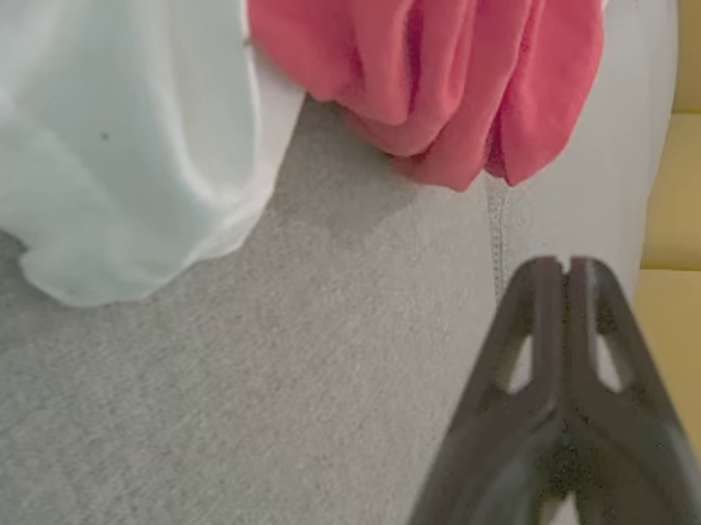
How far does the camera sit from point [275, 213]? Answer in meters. 0.218 m
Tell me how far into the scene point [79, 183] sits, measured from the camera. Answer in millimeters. 141 mm
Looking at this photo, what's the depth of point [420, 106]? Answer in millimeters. 190 mm
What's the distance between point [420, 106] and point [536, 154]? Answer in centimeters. 6.4 cm
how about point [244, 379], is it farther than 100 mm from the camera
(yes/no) yes
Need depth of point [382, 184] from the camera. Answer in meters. 0.279 m
